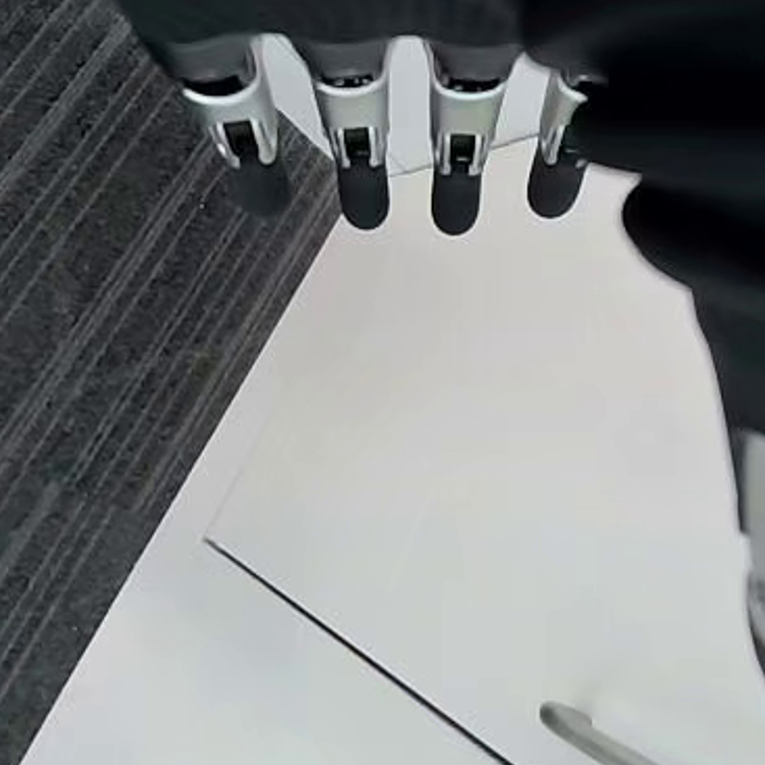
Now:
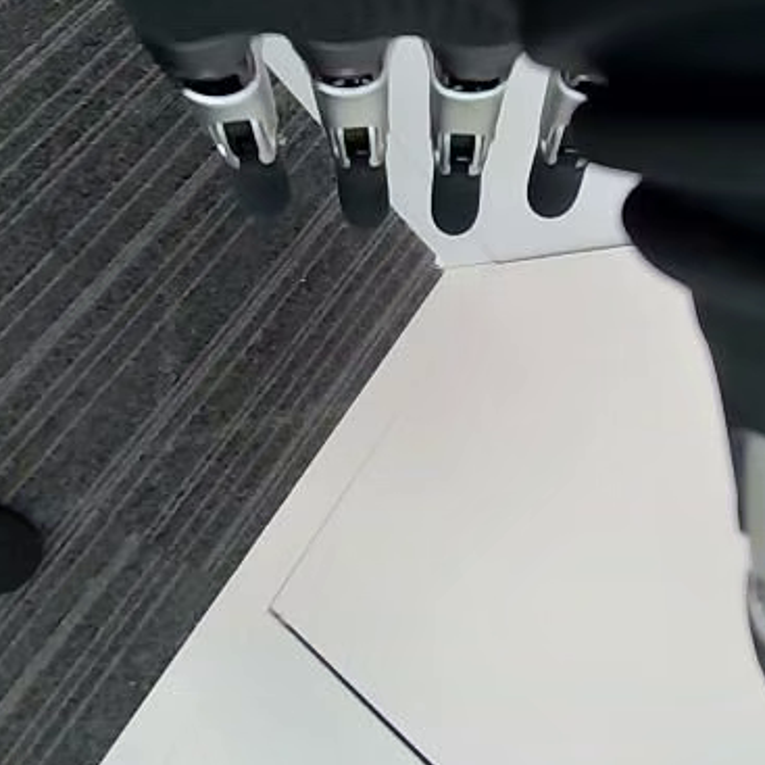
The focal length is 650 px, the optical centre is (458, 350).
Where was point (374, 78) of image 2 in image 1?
on the gripper
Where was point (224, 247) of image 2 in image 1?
[107, 174]
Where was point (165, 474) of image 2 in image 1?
[78, 419]
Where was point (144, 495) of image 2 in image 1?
[58, 442]
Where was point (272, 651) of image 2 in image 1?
[209, 578]
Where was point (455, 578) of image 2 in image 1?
[378, 483]
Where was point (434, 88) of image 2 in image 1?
on the gripper
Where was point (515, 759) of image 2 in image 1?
[438, 638]
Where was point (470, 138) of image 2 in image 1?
on the gripper
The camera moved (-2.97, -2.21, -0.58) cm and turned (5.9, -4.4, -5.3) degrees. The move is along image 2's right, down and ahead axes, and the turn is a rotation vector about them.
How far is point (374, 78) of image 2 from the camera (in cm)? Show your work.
Same point in image 1: it moves with the camera, so can't triangulate
Depth: about 14.1 cm
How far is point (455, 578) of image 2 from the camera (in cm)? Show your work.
Same point in image 1: (378, 483)
Lens distortion: small
Corrected for the turn = (378, 483) rotated by (-5.9, 4.4, 5.3) degrees = (412, 547)
Parallax in x = 412 - 455 = -43 px
Pixels from centre = 412 - 458 = -46 px
Depth = (focal length * move right - pixels from centre * move ahead) / parallax = (650 * (-2.97) - (-46) * (-0.58)) / (-43) = (-1930.5 - 26.68) / (-43) = -1957.18 / (-43) = 45.5 cm
